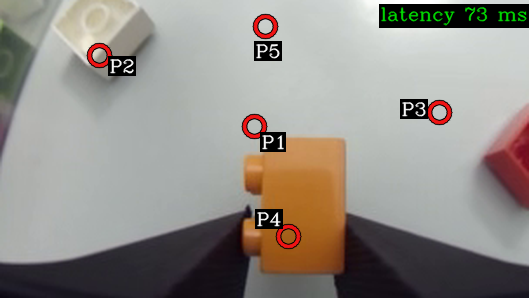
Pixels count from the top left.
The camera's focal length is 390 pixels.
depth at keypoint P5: 16 centimetres
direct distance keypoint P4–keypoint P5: 10 centimetres
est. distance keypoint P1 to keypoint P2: 7 centimetres
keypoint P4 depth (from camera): 9 centimetres
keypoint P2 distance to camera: 14 centimetres
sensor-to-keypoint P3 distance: 15 centimetres
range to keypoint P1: 15 centimetres
